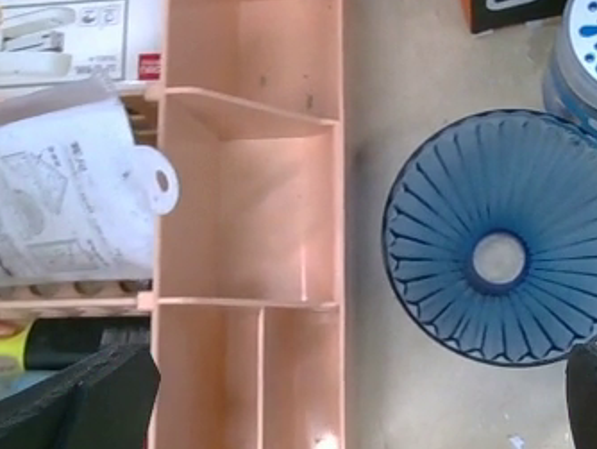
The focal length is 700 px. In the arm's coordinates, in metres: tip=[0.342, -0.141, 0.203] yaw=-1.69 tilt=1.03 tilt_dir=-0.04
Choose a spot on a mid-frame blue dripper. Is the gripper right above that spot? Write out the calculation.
Mid-frame blue dripper: pixel (513, 260)
Spot straight below the gripper: (419, 370)
Error right in the image ≈ 0.045 m
Error up in the image ≈ 0.051 m
Image right, in the arm's axes = (cos(yaw), sin(yaw)) = (cos(-1.69), sin(-1.69)) = (-0.119, -0.993)
Image up, in the arm's axes = (-sin(yaw), cos(yaw)) = (0.993, -0.119)
Move = error right × image right + error up × image up = 0.045 × (-0.119, -0.993) + 0.051 × (0.993, -0.119) = (0.045, -0.051) m
Target = tip + move = (0.342, -0.141) + (0.045, -0.051) = (0.387, -0.192) m
Distance to move = √(0.045² + (-0.051)²) = 0.068 m
Lined up (within 0.02 m)? 0.068 ≥ 0.02, so no
